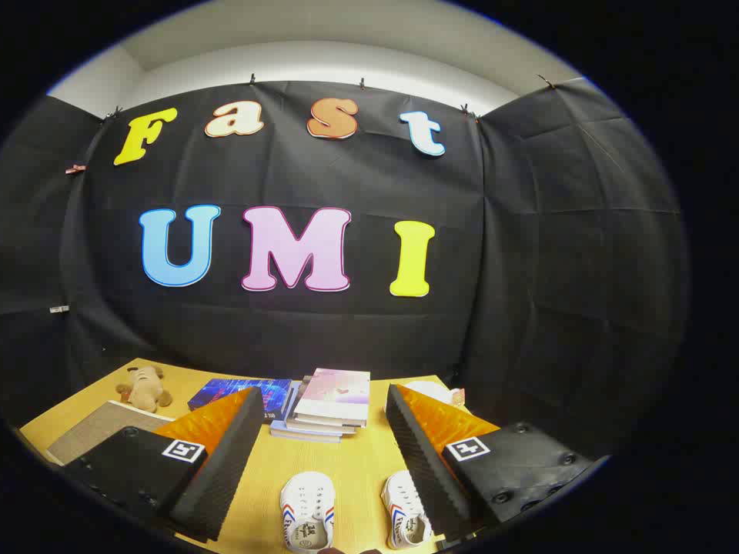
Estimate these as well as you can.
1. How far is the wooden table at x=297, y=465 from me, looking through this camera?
Somewhere near 35.4 cm.
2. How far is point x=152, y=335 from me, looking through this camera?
Somewhere near 69.7 cm.
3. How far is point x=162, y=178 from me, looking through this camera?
Somewhere near 67.0 cm.
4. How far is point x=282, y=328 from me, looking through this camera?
Somewhere near 83.4 cm.
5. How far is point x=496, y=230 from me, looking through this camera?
Somewhere near 103.8 cm.
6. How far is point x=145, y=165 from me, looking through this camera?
Somewhere near 63.8 cm.
